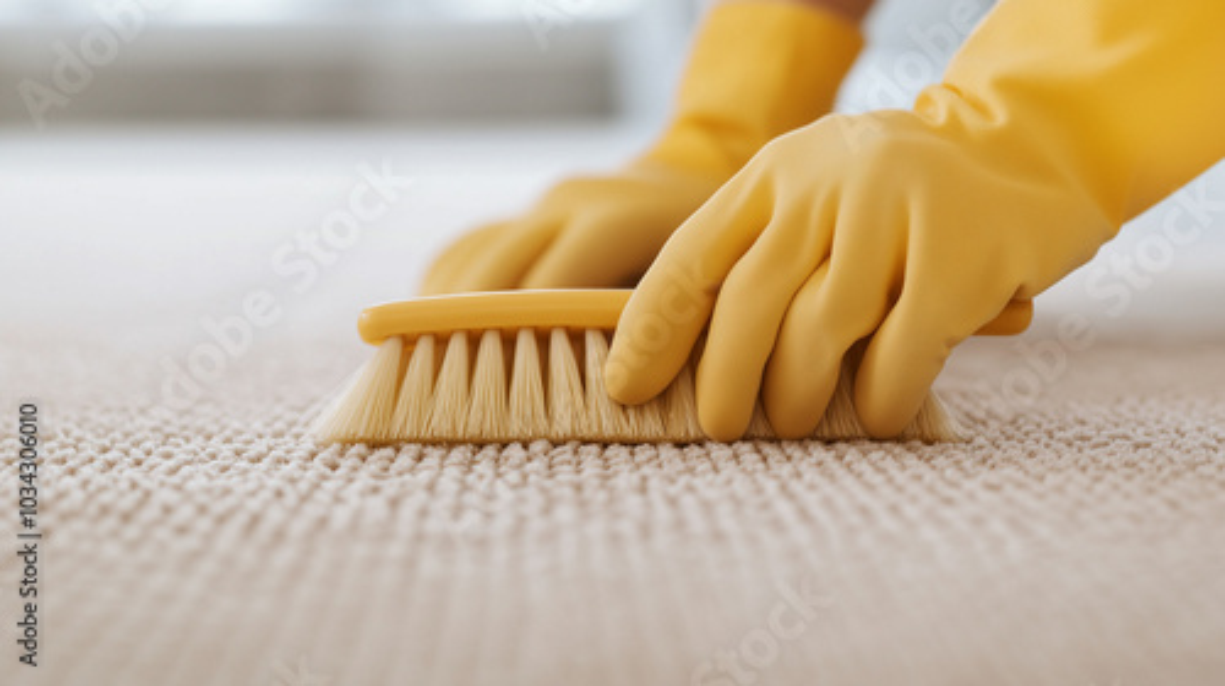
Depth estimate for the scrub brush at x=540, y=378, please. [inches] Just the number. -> 19.4
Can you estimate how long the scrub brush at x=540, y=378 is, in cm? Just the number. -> 19.5
